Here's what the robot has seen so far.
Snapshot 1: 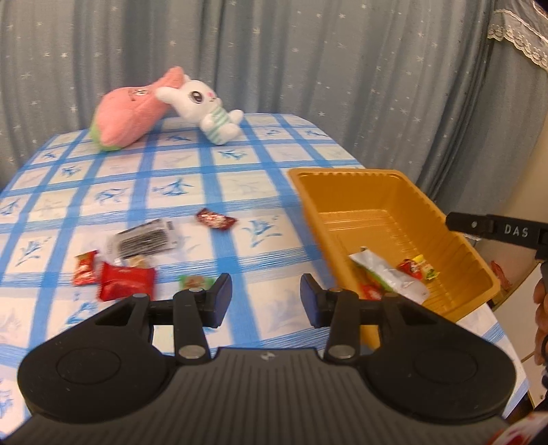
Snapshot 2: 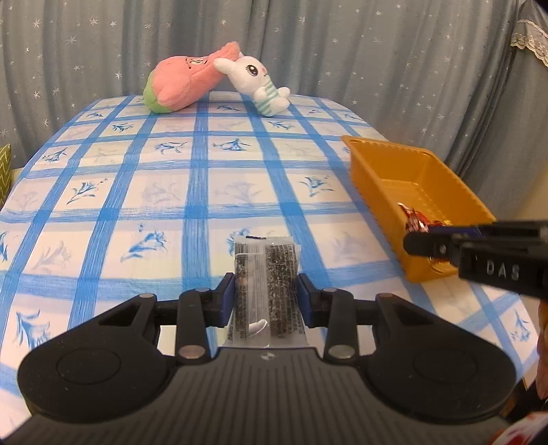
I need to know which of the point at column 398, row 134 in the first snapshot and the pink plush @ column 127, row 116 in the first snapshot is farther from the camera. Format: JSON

{"result": "point at column 398, row 134 in the first snapshot"}

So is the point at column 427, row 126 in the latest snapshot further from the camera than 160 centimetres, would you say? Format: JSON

{"result": false}

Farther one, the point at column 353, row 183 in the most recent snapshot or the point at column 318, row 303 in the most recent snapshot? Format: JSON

{"result": "point at column 353, row 183 in the most recent snapshot"}

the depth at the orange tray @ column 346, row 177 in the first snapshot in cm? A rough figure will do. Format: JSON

{"result_cm": 37}

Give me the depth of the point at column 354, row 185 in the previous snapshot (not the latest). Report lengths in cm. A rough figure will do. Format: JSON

{"result_cm": 38}

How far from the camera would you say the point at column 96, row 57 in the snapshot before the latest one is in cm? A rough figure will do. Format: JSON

{"result_cm": 49}

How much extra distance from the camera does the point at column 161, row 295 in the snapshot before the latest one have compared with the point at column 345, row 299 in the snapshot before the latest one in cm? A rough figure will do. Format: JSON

{"result_cm": 15}

